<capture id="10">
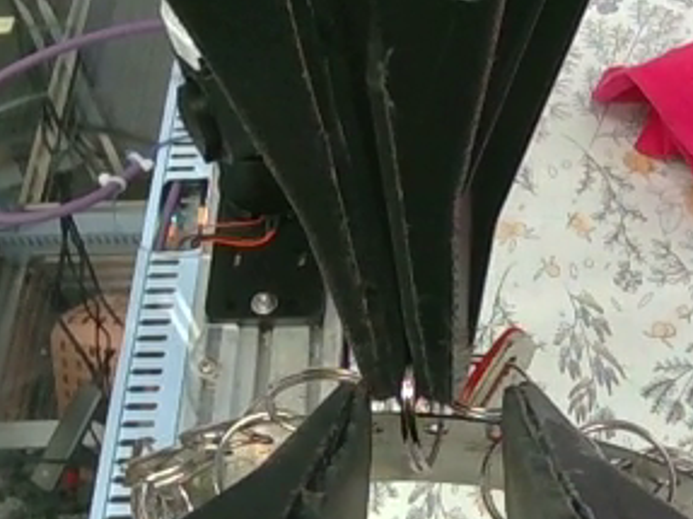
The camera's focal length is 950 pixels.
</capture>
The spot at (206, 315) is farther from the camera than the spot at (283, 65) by 45.3 centimeters.
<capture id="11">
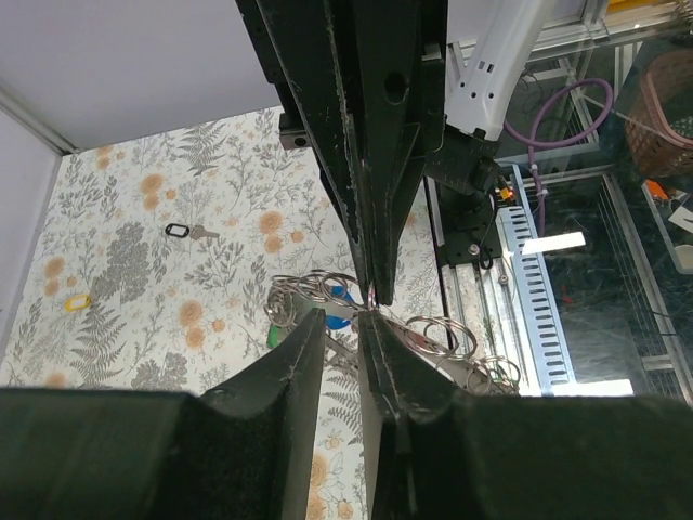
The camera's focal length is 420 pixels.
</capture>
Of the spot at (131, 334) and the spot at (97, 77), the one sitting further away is the spot at (97, 77).
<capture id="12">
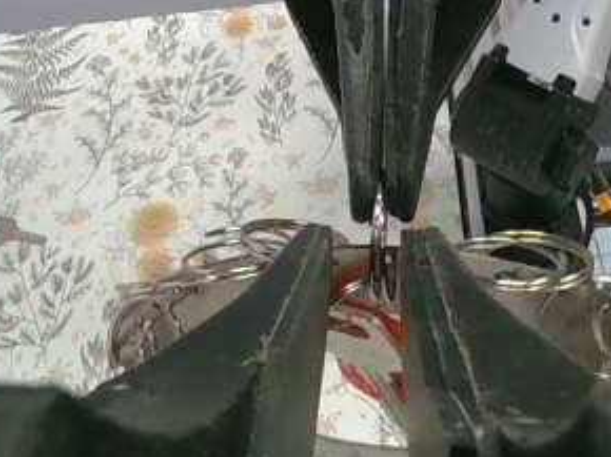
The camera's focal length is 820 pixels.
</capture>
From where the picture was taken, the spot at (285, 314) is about 10.1 centimeters away.
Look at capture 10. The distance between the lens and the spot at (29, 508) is 51.6 centimeters.
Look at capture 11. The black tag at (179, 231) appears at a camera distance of 69.7 centimeters.
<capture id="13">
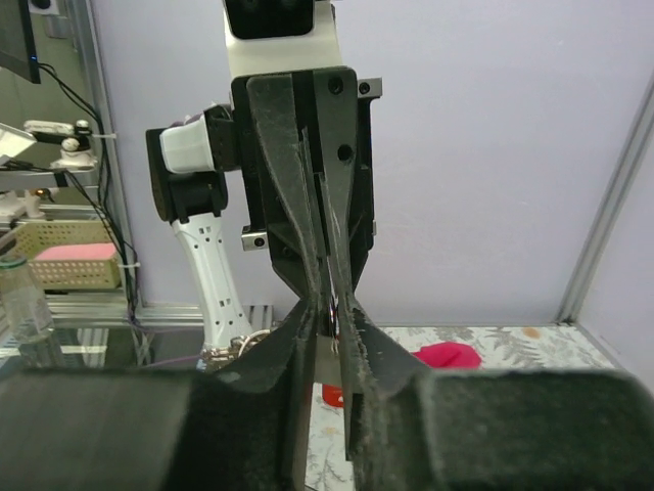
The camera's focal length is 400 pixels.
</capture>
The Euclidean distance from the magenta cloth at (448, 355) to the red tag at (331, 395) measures 21.4 centimeters.
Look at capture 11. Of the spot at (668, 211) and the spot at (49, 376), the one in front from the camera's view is the spot at (668, 211).
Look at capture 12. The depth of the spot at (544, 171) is 49.3 centimeters.
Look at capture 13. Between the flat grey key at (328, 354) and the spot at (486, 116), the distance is 73.2 centimeters.
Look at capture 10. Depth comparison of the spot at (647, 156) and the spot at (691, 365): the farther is the spot at (647, 156).
